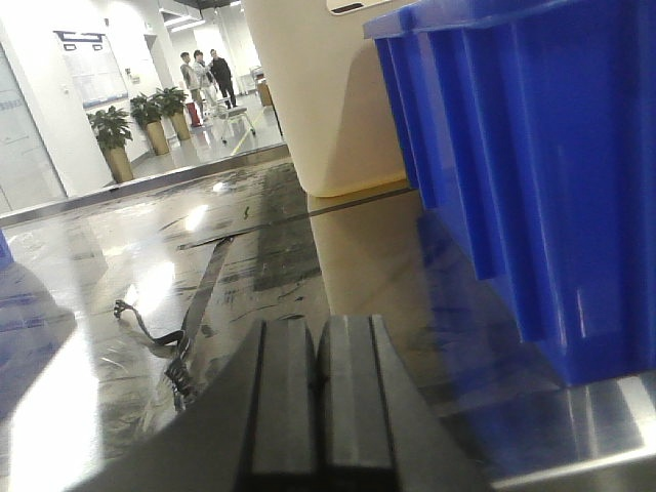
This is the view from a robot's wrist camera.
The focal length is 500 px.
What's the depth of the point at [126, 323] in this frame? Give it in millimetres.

Estimated at 399 millimetres.

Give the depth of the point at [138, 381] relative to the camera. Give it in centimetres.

The camera is 31.2 centimetres from the point at [138, 381].

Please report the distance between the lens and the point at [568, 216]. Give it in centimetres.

I'd estimate 18.9 centimetres.

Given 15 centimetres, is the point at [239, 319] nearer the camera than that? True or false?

False

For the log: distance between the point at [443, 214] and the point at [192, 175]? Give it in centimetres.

My estimate is 60.4 centimetres.

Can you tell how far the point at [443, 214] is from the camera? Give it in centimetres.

It's 40.0 centimetres away.

